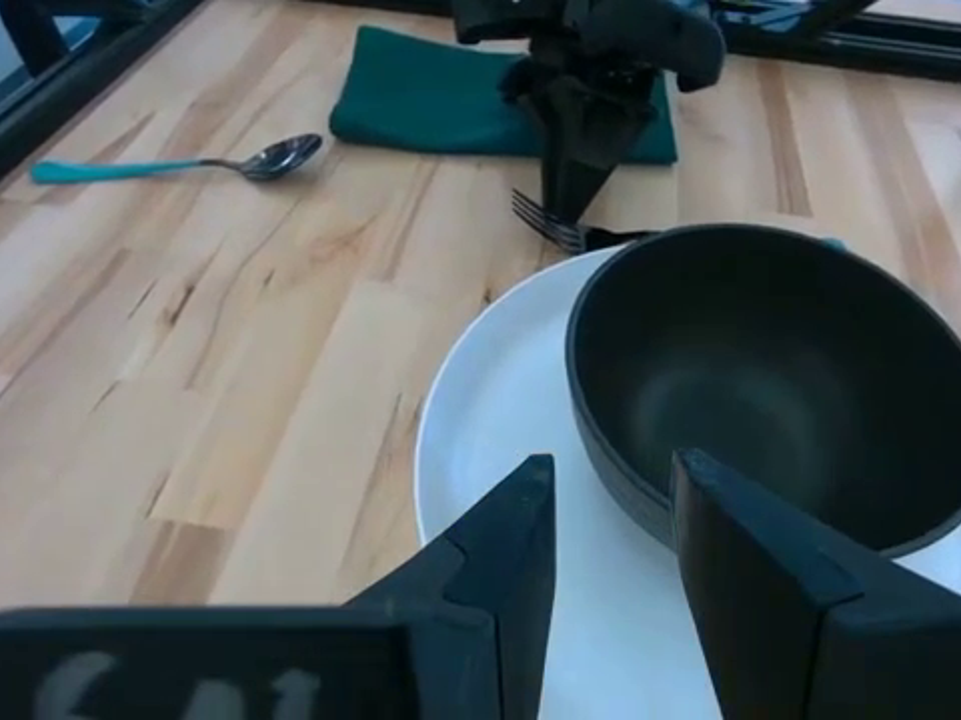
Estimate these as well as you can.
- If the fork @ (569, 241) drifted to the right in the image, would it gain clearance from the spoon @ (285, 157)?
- yes
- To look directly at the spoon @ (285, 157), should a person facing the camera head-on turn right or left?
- right
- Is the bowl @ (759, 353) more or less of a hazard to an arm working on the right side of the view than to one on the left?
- more
